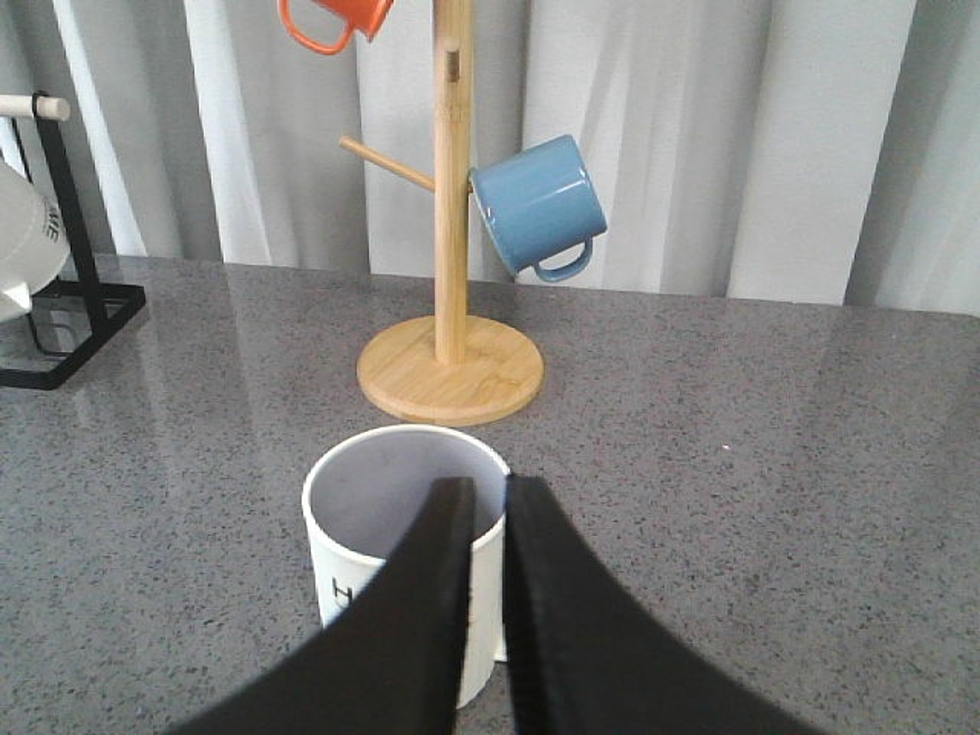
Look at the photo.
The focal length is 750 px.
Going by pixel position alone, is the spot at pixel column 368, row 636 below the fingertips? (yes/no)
yes
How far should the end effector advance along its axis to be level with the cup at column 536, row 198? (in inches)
14.1
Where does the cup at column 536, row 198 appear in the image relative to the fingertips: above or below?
above
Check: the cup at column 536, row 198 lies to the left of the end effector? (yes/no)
no
